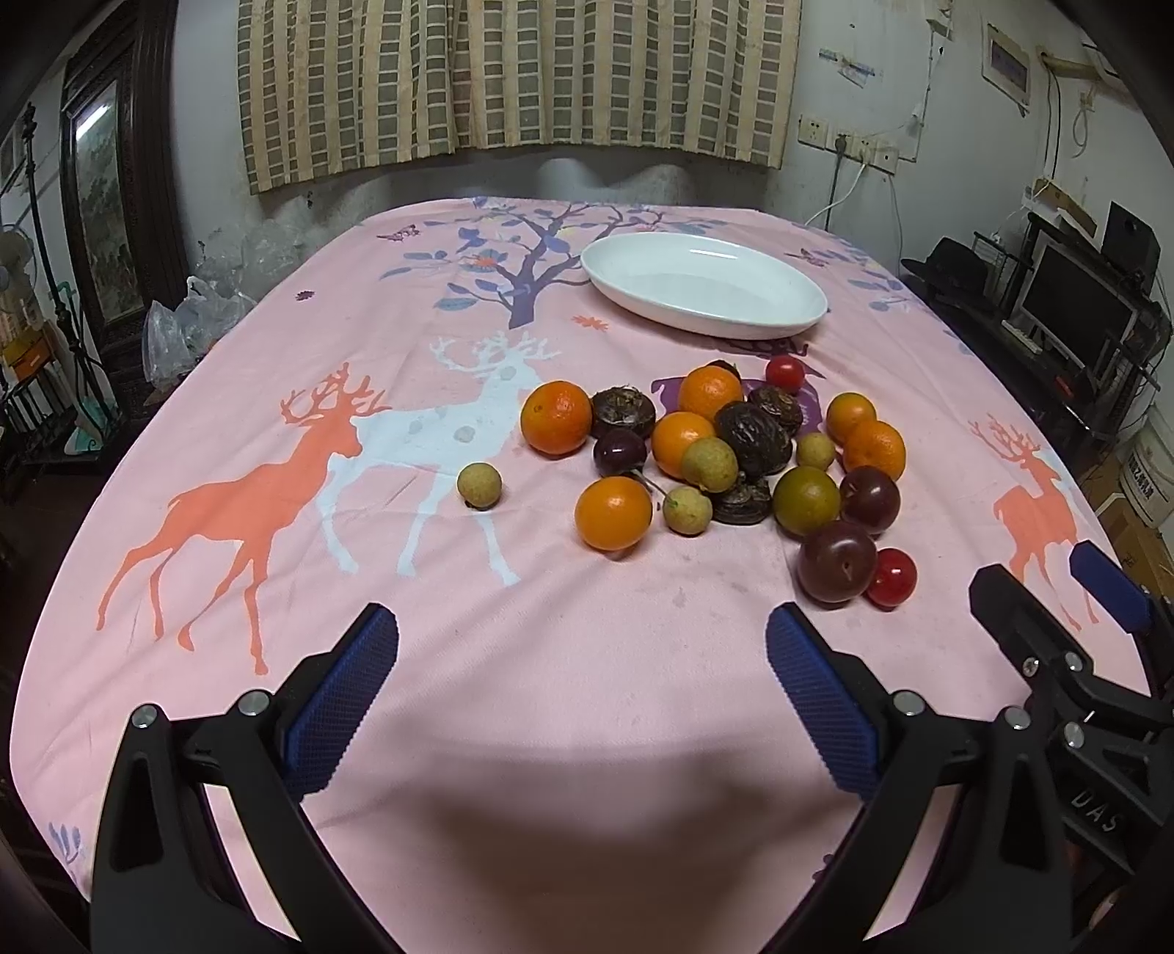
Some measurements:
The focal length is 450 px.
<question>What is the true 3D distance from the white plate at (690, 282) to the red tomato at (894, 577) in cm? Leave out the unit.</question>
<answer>37.8</answer>
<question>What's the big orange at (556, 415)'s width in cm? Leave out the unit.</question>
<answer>4.1</answer>
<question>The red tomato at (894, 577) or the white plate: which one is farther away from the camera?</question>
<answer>white plate</answer>
